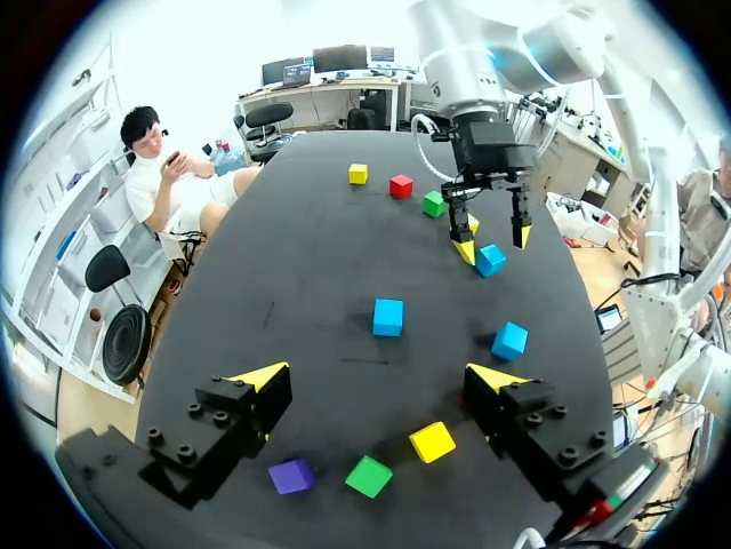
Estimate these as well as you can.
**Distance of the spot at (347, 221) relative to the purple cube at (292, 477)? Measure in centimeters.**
35.7 centimeters

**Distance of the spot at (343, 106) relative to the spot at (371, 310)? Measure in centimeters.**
303.3 centimeters

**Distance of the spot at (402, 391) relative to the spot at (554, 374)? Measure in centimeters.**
20.1 centimeters

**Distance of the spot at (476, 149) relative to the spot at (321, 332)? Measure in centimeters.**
27.4 centimeters

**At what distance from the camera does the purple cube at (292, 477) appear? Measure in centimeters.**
14.9 centimeters

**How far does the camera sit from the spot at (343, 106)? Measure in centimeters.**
238.0 centimeters

